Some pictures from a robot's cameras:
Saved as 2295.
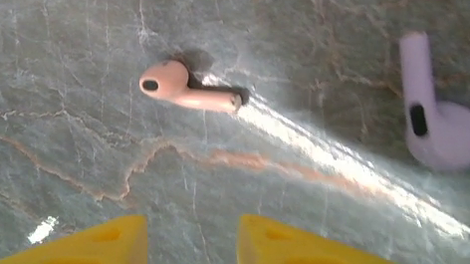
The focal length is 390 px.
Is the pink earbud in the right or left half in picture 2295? left
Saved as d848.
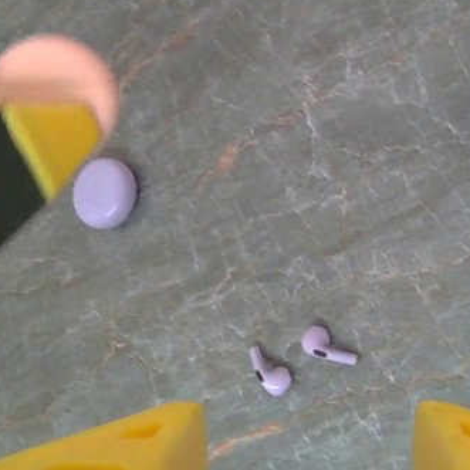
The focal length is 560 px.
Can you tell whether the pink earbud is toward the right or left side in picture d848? right
